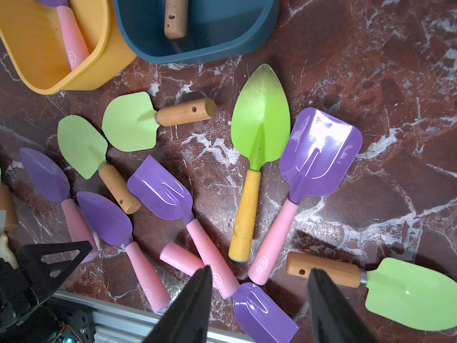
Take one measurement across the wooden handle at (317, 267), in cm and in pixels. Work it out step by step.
Real size: about 8.3 cm
Edges: (286, 261), (360, 277)
Size in the image = sqrt((360 - 286)^2 + (277 - 261)^2) = 76 px
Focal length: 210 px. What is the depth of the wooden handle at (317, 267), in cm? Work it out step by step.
Distance = focal length * real size / size in the image = 210 * 8.3 / 76 = 22.9 cm
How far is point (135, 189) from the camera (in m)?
0.298
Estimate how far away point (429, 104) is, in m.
0.210
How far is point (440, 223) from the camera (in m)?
0.224
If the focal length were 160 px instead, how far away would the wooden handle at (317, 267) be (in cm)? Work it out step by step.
Distance = focal length * real size / size in the image = 160 * 8.3 / 76 = 17.5 cm
